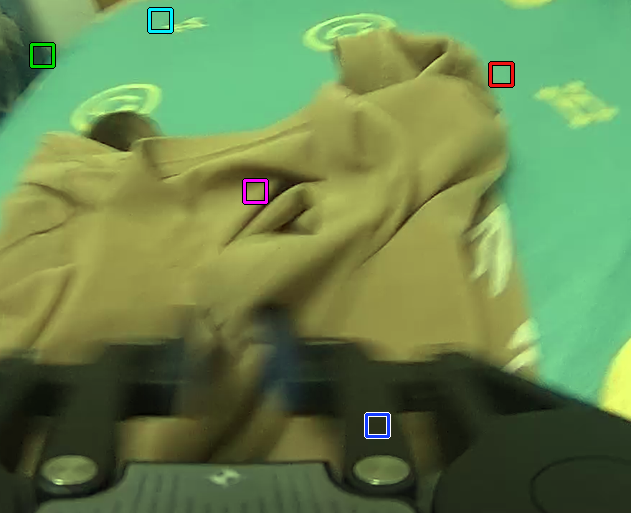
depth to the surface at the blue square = 7.3cm
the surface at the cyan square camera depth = 57.2cm
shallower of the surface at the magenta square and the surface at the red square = The surface at the magenta square
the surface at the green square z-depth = 91.6cm
